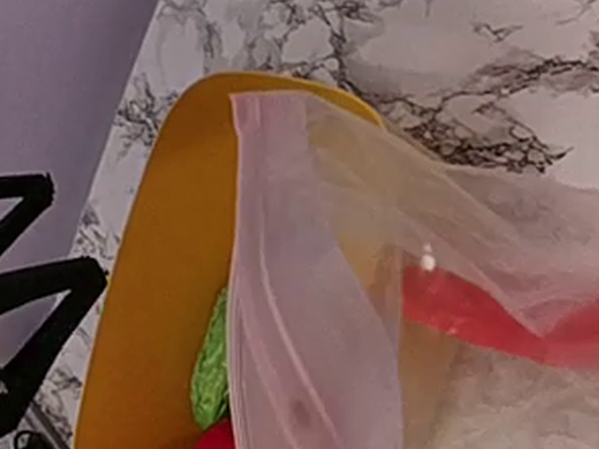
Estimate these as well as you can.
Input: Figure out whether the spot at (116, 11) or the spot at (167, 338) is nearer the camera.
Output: The spot at (167, 338) is closer to the camera.
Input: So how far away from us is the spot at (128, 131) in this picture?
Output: Estimated at 71.8 centimetres.
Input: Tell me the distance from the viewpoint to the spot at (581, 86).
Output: Approximately 37.2 centimetres.
